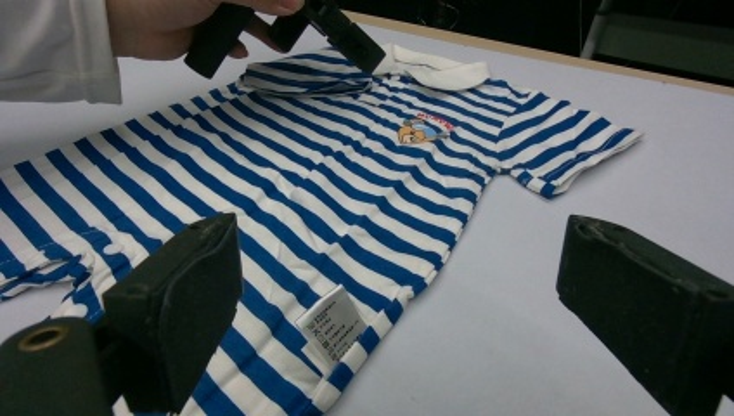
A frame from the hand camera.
width of the care label (m) ... 0.026
range to the care label (m) ... 0.154
